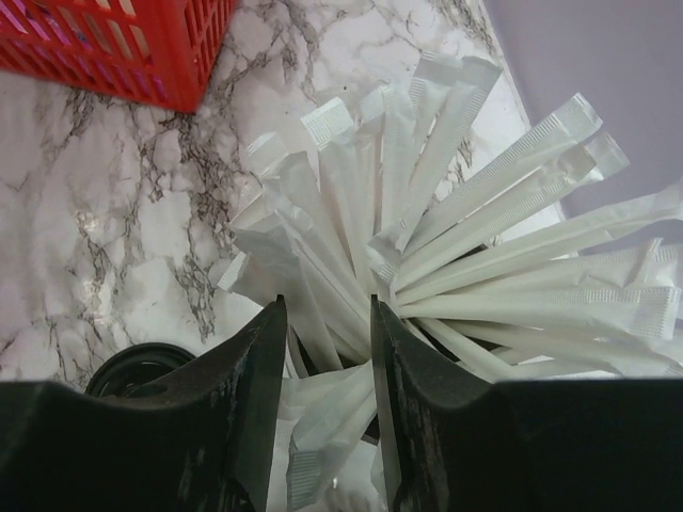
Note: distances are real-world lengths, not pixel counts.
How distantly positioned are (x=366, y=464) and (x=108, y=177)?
0.31 meters

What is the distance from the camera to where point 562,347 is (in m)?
0.14

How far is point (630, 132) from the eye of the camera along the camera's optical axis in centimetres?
32.0

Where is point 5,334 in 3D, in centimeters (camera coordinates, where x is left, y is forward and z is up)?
(24.5, 29.9, -5.5)

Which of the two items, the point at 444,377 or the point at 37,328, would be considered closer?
the point at 444,377

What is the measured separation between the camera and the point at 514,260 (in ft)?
0.55

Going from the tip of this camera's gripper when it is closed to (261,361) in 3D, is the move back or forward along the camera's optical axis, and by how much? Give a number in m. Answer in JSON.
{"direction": "back", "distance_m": 0.042}

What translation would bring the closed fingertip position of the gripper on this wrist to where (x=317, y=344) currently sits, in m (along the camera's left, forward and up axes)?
(0.004, 0.014, -0.014)

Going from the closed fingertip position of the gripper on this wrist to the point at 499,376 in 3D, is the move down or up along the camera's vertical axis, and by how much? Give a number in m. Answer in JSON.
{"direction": "down", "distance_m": 0.024}

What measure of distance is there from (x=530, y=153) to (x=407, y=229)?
0.05m

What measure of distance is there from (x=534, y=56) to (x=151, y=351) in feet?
1.42

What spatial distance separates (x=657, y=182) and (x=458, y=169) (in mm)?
154

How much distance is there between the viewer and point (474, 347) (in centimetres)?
16.7

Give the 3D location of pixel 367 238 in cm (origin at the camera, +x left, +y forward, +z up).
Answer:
(-0.9, 16.2, 0.8)

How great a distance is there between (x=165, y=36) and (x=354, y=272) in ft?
0.71

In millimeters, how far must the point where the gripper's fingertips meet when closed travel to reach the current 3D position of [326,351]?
24

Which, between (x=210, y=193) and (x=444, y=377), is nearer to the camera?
(x=444, y=377)

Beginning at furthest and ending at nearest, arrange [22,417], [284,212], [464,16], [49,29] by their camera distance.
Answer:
[464,16], [49,29], [284,212], [22,417]

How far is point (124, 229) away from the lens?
1.090ft

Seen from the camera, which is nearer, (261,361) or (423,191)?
(261,361)

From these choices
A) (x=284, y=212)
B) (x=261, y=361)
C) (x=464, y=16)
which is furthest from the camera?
(x=464, y=16)

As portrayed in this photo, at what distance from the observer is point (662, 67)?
0.29m

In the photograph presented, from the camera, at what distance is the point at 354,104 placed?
0.439 feet

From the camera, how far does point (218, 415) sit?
0.237 ft

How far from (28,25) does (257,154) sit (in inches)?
10.48

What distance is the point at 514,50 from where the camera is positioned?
0.43 meters

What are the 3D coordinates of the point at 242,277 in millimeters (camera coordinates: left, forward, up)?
(32, 133, -6)
